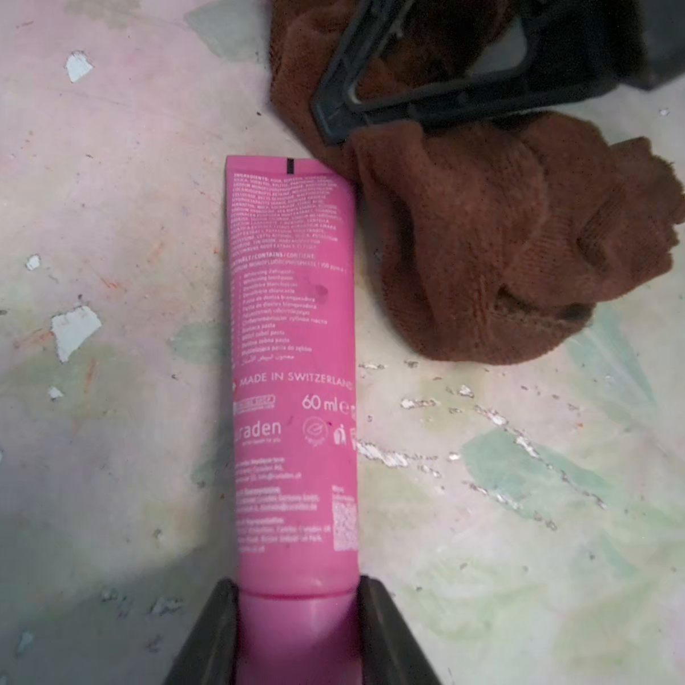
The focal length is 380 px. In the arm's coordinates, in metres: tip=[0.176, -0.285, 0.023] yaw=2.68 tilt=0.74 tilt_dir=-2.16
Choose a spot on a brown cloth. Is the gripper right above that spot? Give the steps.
Brown cloth: at (524, 217)
Spot straight below the gripper: (299, 582)
Offset right in the picture: about 0.054 m
Offset up in the picture: about 0.082 m
Picture right, in the arm's axes = (cos(yaw), sin(yaw)) = (cos(2.68), sin(2.68)) = (-0.895, 0.445)
Picture up, in the arm's axes = (-sin(yaw), cos(yaw)) = (-0.445, -0.895)
Move = offset right * picture right + offset up * picture up = 0.054 * (-0.895, 0.445) + 0.082 * (-0.445, -0.895) = (-0.085, -0.049) m
Target = tip + move = (0.176, -0.285) + (-0.085, -0.049) = (0.091, -0.334) m
Distance to move = sqrt((-0.085)^2 + (-0.049)^2) = 0.098 m
Lined up (within 0.02 m)? 0.098 >= 0.02, so no
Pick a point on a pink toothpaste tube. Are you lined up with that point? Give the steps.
Pink toothpaste tube: at (289, 201)
Spot straight below the gripper: (299, 582)
Offset right in the picture: about -0.003 m
Offset up in the picture: about 0.100 m
Picture right, in the arm's axes = (cos(yaw), sin(yaw)) = (cos(2.68), sin(2.68)) = (-0.895, 0.445)
Picture up, in the arm's axes = (-sin(yaw), cos(yaw)) = (-0.445, -0.895)
Move = offset right * picture right + offset up * picture up = -0.003 * (-0.895, 0.445) + 0.100 * (-0.445, -0.895) = (-0.042, -0.091) m
Target = tip + move = (0.176, -0.285) + (-0.042, -0.091) = (0.134, -0.376) m
Distance to move = sqrt((-0.042)^2 + (-0.091)^2) = 0.100 m
Lined up (within 0.02 m)? 0.100 >= 0.02, so no
